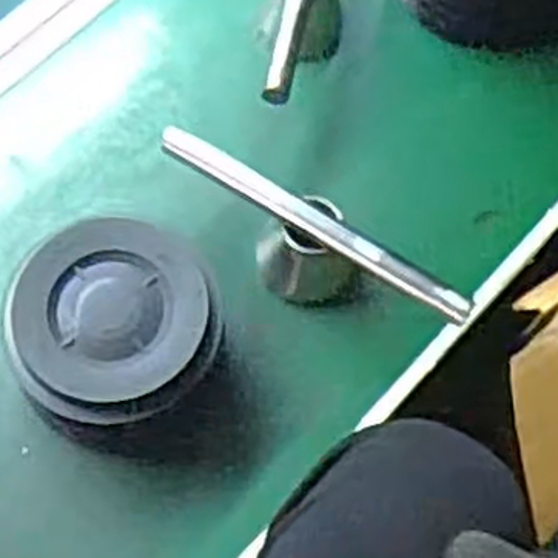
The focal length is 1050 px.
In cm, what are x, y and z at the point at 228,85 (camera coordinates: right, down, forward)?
(-3.4, -13.2, 70.9)

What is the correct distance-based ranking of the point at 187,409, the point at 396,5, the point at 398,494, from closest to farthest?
the point at 398,494, the point at 187,409, the point at 396,5

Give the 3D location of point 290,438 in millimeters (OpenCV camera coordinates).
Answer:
(6, 93, 631)

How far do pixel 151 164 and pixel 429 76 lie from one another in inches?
8.17

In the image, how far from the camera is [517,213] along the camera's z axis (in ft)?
2.259

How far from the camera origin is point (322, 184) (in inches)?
27.12

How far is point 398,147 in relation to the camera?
0.713 m

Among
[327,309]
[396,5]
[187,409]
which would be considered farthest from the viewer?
[396,5]

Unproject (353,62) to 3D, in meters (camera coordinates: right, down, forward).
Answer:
(0.053, -0.152, 0.735)

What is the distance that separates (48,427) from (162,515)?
8.5cm

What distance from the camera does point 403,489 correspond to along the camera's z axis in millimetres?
554

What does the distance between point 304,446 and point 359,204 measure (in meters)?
0.161

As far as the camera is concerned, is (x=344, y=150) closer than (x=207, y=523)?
No

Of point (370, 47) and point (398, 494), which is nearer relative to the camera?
point (398, 494)

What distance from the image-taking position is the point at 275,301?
2.199ft

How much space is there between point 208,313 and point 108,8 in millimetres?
275

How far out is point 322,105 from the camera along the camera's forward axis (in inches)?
28.14

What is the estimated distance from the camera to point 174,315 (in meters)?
0.585

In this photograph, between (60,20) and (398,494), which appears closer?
(398,494)

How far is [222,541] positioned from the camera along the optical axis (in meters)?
0.600

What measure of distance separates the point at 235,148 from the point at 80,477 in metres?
0.235

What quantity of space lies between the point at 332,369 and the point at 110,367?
151 millimetres

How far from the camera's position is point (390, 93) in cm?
73.1
